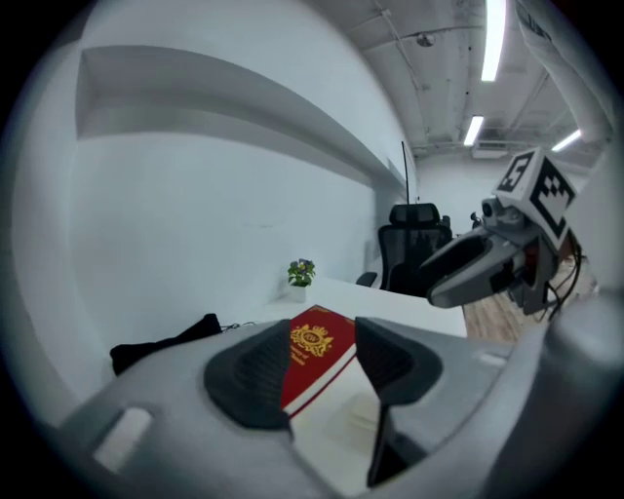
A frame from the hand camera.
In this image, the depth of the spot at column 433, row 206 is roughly 80.9 cm.
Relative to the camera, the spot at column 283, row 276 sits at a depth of 55.0 cm.
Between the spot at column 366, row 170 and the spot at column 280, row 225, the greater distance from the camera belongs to the spot at column 366, row 170.
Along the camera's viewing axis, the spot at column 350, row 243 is 92.9 cm out.
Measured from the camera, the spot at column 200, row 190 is 31.4 cm away.
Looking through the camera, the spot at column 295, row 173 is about 55.6 cm away.
